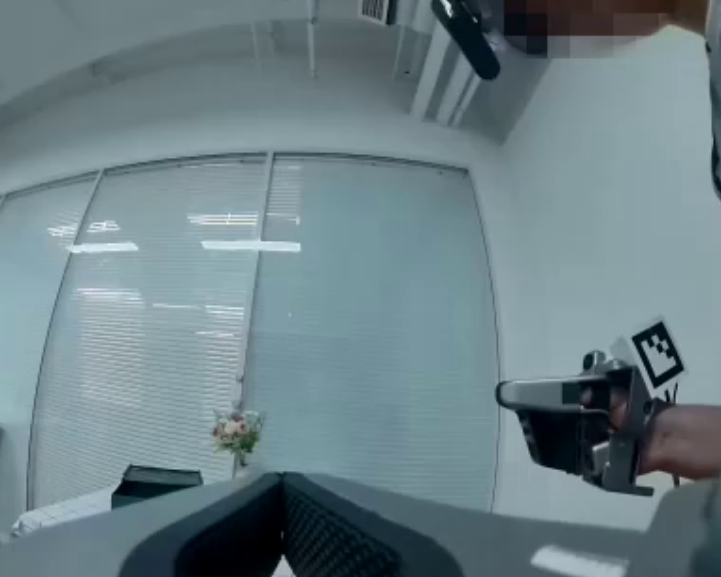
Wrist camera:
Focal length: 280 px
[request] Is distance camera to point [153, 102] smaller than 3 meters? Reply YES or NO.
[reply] YES
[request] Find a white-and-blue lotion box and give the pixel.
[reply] Not in this picture
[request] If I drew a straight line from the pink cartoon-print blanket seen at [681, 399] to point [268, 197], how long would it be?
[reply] Pink cartoon-print blanket not visible
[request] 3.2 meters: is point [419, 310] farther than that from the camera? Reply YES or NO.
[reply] NO
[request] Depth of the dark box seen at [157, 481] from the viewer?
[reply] 0.56 meters
